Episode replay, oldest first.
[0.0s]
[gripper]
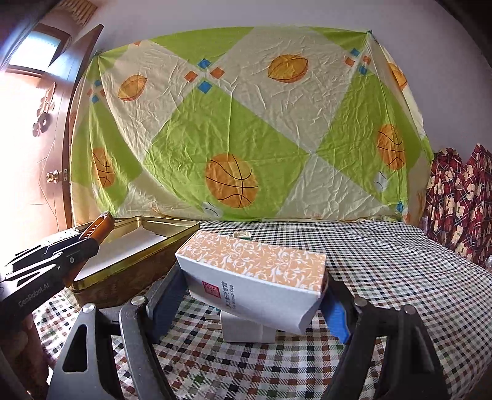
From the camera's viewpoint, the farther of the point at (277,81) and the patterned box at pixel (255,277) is the point at (277,81).
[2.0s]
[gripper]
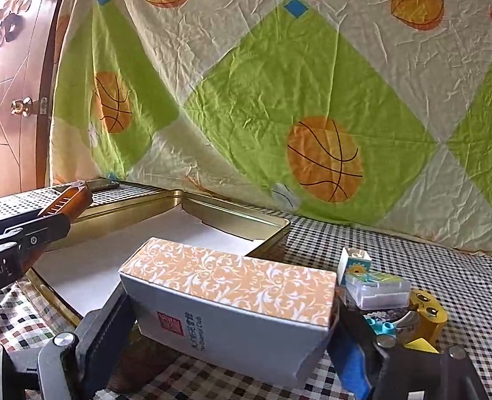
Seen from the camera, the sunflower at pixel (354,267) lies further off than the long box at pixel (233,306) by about 21.0cm.
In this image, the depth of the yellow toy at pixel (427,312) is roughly 20.2cm.
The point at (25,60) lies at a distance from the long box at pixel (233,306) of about 103.1cm.
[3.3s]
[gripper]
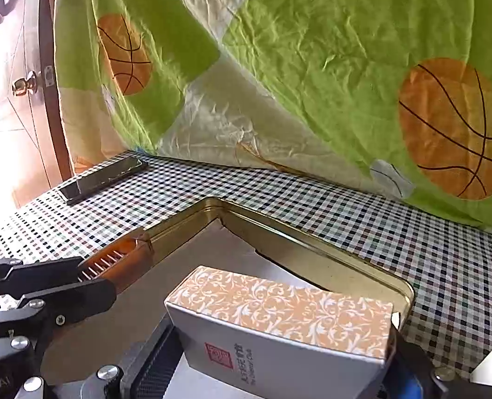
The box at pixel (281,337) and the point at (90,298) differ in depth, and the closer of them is the box at pixel (281,337).
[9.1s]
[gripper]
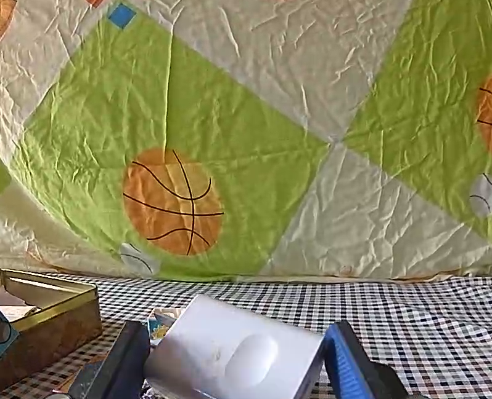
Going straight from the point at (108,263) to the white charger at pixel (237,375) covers 54.6cm.
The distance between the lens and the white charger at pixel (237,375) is 10.0cm.
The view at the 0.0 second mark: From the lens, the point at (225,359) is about 12.2cm away.
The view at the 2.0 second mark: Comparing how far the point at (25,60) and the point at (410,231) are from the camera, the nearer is the point at (410,231).
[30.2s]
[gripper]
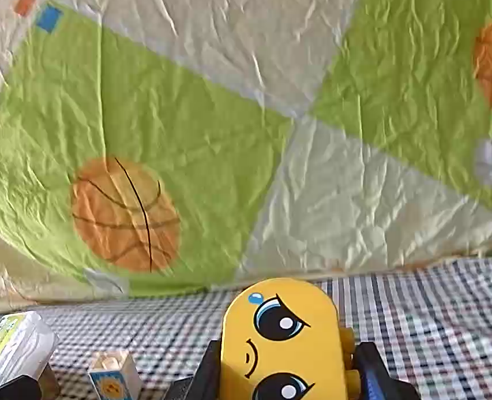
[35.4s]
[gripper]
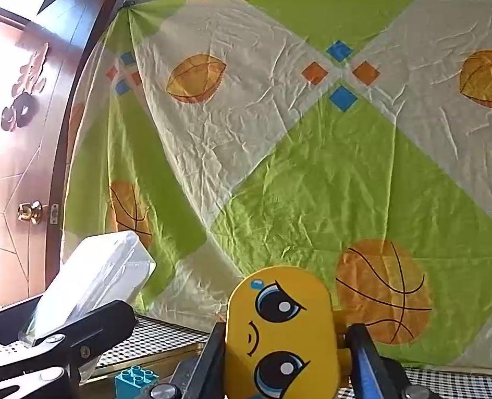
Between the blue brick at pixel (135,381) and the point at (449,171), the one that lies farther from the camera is the point at (449,171).
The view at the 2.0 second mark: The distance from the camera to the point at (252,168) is 55.7cm.
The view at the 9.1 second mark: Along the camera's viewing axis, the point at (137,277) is 60.1cm out.
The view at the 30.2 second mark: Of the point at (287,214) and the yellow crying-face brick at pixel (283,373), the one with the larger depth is the point at (287,214).
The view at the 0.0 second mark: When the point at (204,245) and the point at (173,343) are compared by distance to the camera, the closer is the point at (204,245).
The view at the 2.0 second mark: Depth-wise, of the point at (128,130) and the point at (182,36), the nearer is the point at (182,36).
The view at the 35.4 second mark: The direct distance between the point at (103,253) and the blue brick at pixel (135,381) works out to 16.1cm.
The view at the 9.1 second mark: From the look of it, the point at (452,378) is 25.4cm from the camera.
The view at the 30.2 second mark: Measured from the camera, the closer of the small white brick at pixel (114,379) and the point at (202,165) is the small white brick at pixel (114,379).
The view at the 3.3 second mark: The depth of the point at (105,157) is 62.5cm.
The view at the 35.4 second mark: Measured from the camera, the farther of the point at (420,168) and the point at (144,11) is the point at (144,11).
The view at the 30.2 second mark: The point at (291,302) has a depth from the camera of 11.3cm.
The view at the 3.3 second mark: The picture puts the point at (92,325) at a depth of 18.5cm.
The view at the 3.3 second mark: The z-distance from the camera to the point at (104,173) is 45.8cm.
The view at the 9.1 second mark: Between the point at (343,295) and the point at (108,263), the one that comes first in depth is the point at (343,295).
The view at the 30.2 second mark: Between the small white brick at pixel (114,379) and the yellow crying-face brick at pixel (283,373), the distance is 21.1cm.
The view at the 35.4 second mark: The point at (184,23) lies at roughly 68.3cm from the camera.
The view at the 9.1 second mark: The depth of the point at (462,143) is 51.3cm.
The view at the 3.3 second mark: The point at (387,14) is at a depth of 23.2cm.
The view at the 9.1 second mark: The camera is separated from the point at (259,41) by 53.4cm.
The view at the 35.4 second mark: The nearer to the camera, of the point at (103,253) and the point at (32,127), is the point at (103,253).
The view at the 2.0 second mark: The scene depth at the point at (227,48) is 50.2cm.
